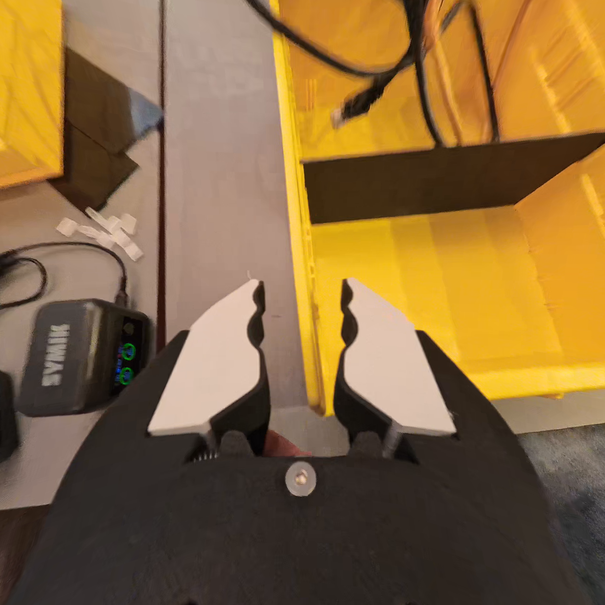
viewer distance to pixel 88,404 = 16 cm.
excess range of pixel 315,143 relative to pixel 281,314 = 3 cm.
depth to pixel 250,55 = 28 cm.
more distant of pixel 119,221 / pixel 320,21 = Pixel 119,221.
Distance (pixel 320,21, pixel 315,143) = 8 cm.
